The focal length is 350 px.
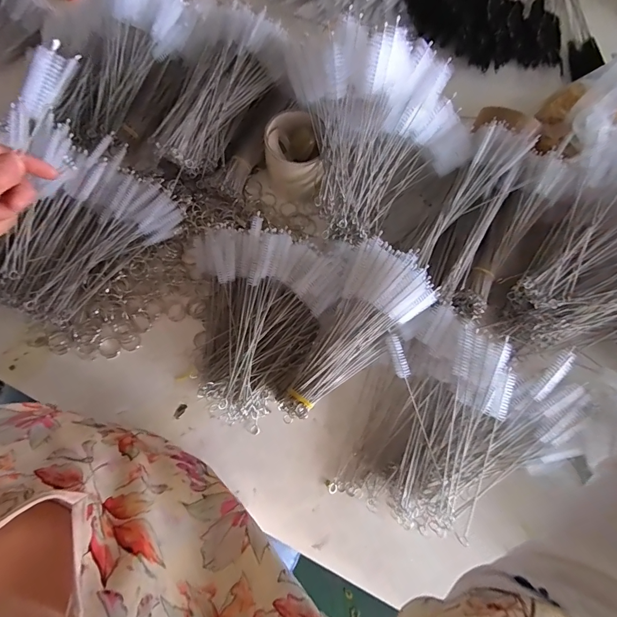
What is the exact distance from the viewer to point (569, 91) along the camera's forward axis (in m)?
0.48

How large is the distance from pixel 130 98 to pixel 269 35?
0.20 meters

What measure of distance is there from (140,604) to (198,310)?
1.029 ft

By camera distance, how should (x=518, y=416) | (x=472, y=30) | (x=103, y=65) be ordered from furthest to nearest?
(x=472, y=30)
(x=103, y=65)
(x=518, y=416)

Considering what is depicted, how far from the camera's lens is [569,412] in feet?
1.28

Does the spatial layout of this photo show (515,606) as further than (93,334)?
No

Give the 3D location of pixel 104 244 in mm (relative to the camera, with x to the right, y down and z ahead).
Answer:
(-252, -79, 425)

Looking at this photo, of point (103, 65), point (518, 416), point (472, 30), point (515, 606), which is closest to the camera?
point (515, 606)

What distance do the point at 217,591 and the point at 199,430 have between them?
214 millimetres

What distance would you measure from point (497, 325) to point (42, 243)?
581 mm

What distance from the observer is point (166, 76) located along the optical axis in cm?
46.3

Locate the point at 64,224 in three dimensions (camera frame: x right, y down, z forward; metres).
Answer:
(-0.310, -0.107, 0.434)

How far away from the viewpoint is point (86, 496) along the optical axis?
214mm

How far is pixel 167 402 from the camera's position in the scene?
420 mm

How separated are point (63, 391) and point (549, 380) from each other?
0.55 meters

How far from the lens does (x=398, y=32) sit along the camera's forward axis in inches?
13.92

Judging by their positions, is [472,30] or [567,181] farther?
[472,30]

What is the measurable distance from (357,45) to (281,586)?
45.9cm

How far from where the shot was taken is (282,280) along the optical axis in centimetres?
40.1

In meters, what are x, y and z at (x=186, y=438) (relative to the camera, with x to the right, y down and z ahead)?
(-0.142, 0.150, 0.409)

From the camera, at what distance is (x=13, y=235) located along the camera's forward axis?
41.8cm

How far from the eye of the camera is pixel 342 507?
40.6 cm
